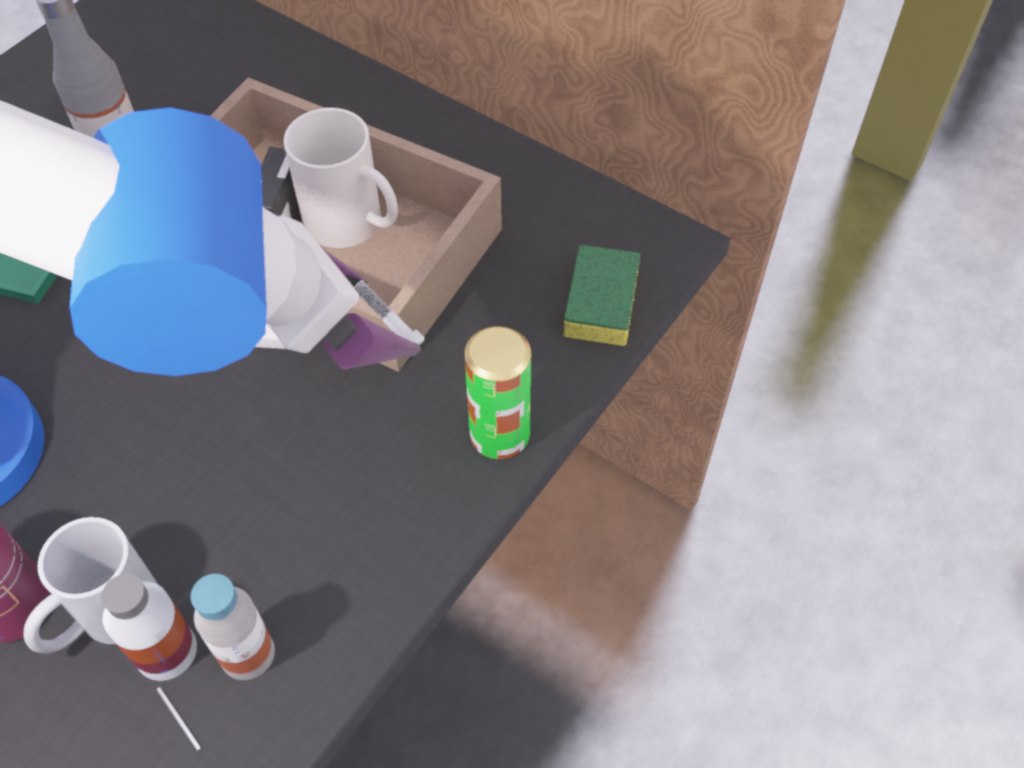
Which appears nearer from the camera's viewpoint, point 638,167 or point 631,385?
point 638,167

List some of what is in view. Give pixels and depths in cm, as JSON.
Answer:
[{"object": "mug", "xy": [339, 188], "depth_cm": 104.7}]

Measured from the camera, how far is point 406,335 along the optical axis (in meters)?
0.909

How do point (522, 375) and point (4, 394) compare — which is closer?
point (522, 375)

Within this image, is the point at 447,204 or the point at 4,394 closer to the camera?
the point at 4,394

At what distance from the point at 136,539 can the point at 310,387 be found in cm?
20.4

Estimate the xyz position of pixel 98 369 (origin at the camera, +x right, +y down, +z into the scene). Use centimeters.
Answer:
(-38.9, -1.4, 103.9)

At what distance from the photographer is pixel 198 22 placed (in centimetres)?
131.4

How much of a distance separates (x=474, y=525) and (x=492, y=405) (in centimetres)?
11.3

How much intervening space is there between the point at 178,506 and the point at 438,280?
0.309 meters

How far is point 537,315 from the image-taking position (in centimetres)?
107.2

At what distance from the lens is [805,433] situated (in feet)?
6.199

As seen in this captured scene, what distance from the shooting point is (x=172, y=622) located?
2.714 ft

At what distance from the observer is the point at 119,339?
2.089 ft

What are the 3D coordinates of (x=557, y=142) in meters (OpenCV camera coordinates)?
(0.056, -0.295, 1.353)

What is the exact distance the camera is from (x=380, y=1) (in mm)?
1365

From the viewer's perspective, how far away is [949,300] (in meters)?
2.046

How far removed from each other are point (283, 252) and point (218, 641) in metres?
0.297
